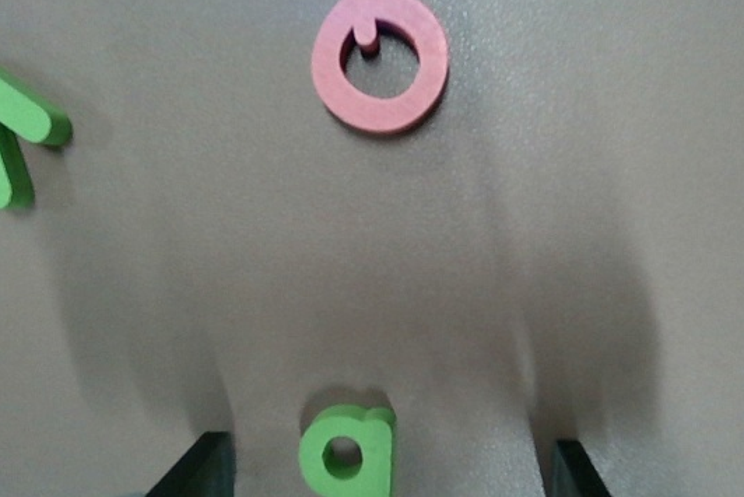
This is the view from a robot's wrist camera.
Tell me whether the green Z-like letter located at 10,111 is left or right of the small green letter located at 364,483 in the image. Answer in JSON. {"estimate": "left"}
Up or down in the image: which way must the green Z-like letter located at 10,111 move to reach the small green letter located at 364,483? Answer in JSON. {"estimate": "down"}
